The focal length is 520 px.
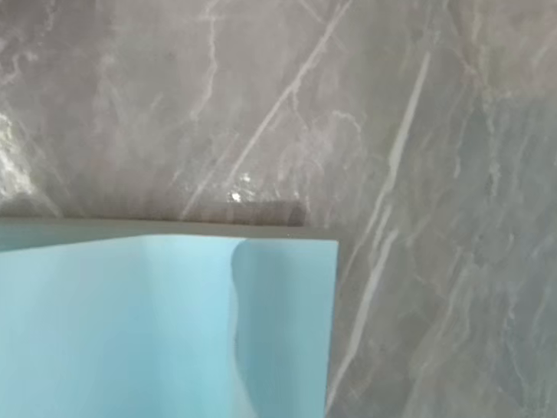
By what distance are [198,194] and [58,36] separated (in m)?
0.044

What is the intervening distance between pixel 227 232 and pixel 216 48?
3.9 centimetres

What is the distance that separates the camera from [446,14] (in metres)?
0.127

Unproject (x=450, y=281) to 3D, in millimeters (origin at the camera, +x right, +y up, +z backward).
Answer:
(45, -18, -142)

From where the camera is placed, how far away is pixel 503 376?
0.153m

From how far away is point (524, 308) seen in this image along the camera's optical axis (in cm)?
15.0

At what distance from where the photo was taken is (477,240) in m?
0.142

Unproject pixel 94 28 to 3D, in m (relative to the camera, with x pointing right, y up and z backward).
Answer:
(-0.040, 0.036, -0.107)

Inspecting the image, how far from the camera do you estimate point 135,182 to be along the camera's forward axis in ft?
0.379

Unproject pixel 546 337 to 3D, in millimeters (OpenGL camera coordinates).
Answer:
(75, -34, -154)

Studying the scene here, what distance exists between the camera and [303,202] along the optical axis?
127mm

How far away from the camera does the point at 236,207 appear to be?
123mm

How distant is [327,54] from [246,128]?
25 mm

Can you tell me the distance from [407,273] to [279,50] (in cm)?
6.3

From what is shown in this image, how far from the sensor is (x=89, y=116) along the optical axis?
11.0 cm

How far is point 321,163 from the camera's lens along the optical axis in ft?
0.414

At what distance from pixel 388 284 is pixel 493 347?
38 mm
